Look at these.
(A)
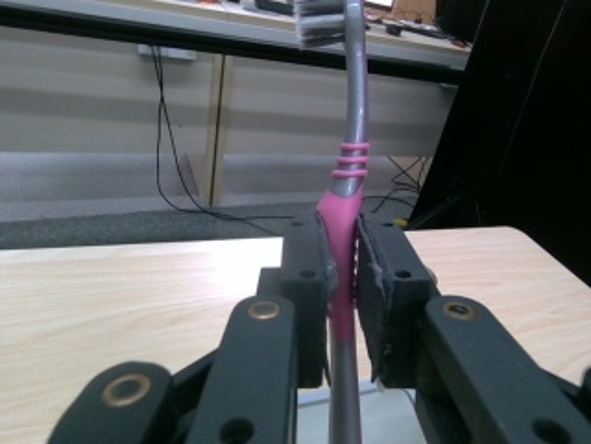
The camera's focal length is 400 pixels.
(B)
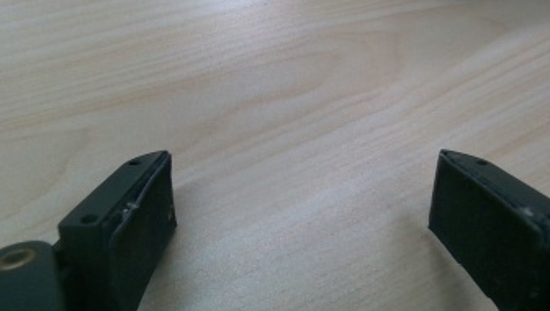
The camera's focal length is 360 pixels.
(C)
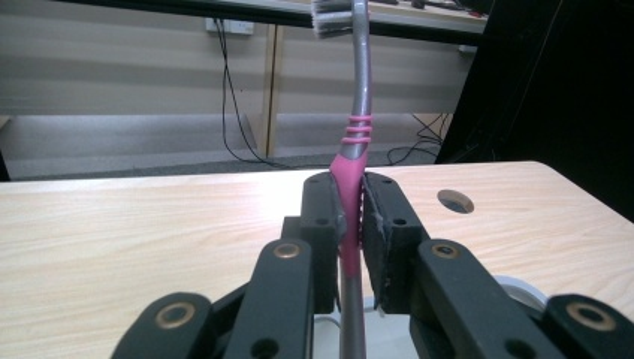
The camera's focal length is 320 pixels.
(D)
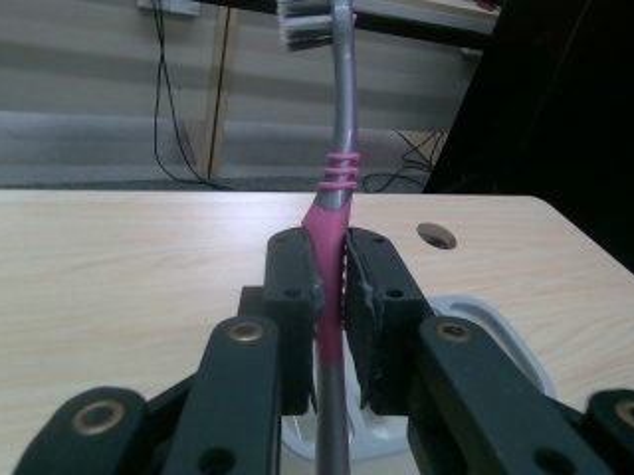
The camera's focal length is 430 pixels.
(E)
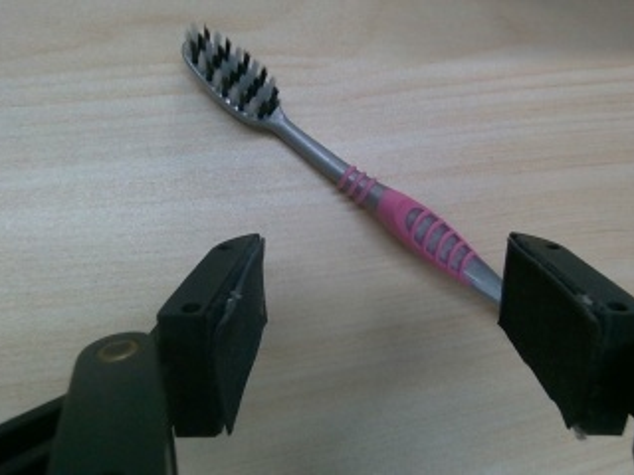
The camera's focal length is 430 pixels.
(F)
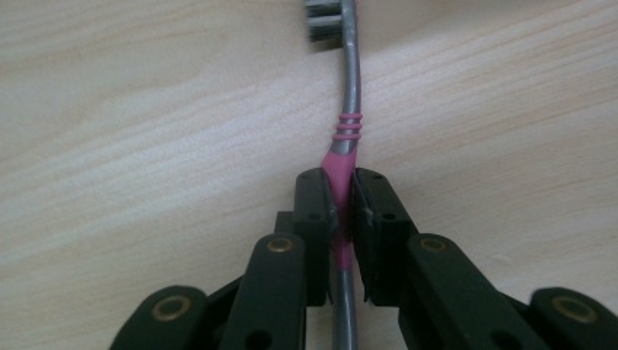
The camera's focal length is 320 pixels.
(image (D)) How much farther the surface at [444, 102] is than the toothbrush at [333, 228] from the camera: 1732 mm.
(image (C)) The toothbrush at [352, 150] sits 112 mm from the camera.
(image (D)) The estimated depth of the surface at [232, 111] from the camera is 1503 mm.
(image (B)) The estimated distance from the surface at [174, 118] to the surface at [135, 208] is 58 mm.
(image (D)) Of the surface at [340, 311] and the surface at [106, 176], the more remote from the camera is the surface at [106, 176].
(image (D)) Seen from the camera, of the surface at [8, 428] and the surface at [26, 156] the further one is the surface at [26, 156].
